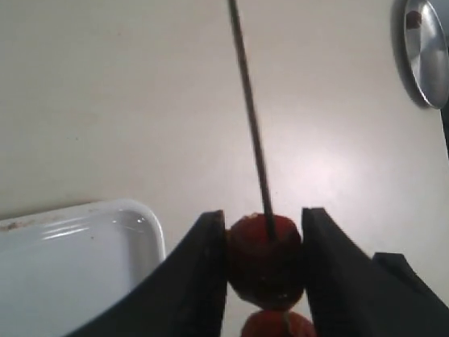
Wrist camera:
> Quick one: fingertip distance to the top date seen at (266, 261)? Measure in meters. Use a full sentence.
The separation between the fingertips and the top date seen at (266, 261) measures 0.013 meters.
